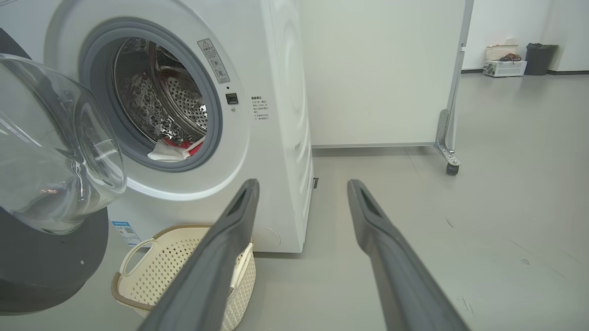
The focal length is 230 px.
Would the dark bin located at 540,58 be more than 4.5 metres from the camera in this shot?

no

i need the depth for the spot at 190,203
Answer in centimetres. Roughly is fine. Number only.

61

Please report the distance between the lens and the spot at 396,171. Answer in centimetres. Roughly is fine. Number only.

104

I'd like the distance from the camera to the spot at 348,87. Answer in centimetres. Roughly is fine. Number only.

97

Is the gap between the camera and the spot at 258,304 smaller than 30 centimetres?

no

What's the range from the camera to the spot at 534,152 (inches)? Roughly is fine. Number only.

41

